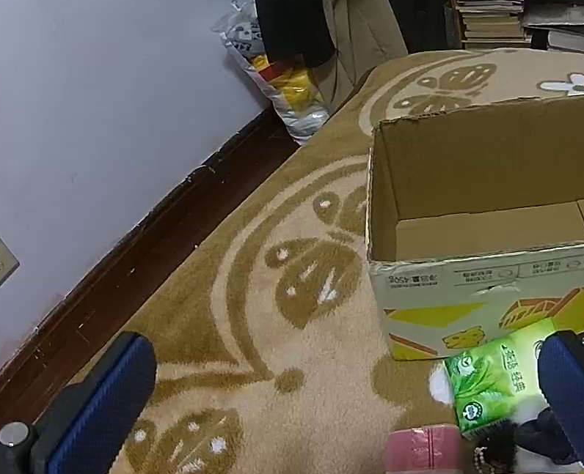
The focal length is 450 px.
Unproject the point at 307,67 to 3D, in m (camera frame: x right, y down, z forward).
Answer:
(0.038, -0.474, 1.212)

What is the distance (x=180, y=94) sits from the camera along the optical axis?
1204mm

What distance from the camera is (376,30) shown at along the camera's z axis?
116.8cm

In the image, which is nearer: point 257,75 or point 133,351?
point 133,351

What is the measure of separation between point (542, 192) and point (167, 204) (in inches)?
42.60

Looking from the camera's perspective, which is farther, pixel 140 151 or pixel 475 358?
pixel 140 151

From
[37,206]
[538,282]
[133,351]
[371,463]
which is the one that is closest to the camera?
[133,351]

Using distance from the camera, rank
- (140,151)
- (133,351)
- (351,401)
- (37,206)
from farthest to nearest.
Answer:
(140,151), (37,206), (351,401), (133,351)

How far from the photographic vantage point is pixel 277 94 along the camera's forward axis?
4.234 ft

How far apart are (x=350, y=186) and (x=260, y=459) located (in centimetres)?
30.1

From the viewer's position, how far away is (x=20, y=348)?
994 millimetres

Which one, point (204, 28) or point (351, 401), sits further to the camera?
point (204, 28)

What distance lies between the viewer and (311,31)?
1.132 m

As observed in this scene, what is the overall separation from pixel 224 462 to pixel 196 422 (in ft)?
0.198

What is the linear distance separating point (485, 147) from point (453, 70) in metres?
0.352

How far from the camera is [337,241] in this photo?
0.425 m

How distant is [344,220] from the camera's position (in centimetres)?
44.6

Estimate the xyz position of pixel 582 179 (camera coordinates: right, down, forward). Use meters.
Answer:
(0.247, -0.046, 0.328)

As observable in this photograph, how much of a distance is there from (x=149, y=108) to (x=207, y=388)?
3.169 feet

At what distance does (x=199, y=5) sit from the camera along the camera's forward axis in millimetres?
1145

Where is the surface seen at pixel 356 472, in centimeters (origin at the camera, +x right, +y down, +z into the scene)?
(3.6, 14.8, 25.5)

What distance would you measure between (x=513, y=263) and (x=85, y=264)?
112.2cm

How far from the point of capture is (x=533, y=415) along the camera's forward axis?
208 mm
